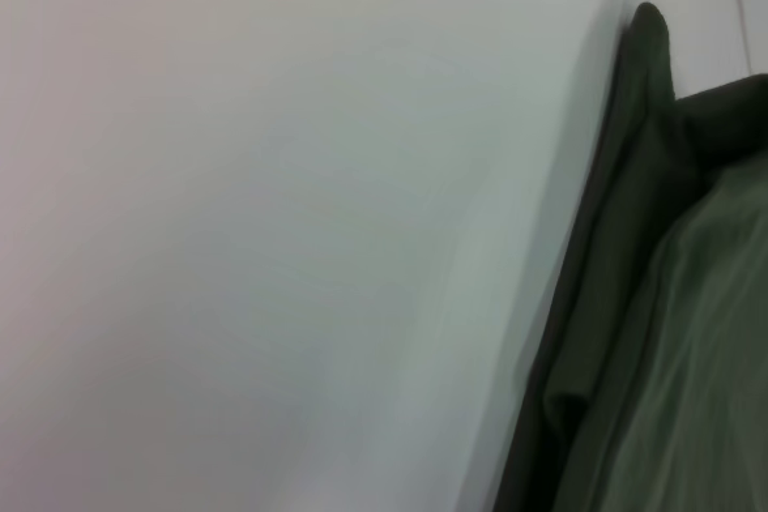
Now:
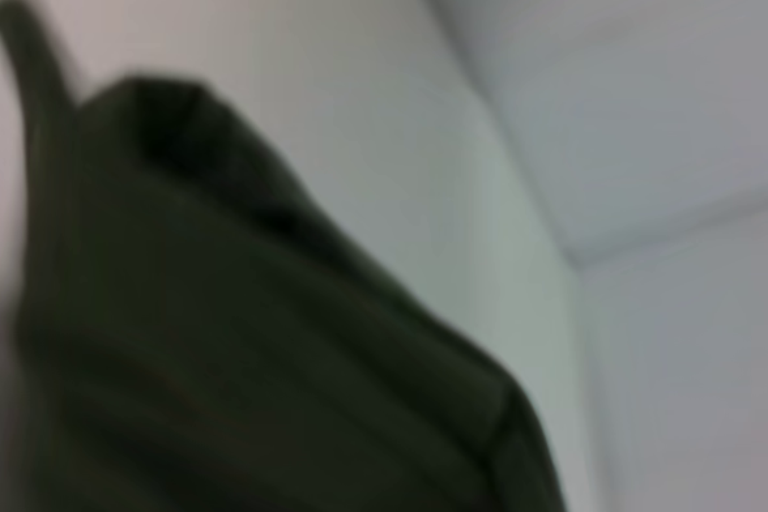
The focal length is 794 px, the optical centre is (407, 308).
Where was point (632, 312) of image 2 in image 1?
out of view
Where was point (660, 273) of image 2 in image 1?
out of view
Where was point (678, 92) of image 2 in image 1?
out of view
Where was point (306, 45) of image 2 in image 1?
out of view
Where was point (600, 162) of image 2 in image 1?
out of view
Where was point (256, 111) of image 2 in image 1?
out of view
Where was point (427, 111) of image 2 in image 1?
out of view
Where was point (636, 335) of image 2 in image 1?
out of view
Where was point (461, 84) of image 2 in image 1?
out of view
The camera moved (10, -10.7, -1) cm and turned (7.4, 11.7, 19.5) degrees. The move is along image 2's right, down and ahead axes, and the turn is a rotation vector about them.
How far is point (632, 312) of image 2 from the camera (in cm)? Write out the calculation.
Same point in image 1: out of view, so can't triangulate
Depth ≈ 112.0 cm
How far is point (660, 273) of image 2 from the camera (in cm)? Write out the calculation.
Same point in image 1: out of view, so can't triangulate
Depth ≈ 113.3 cm
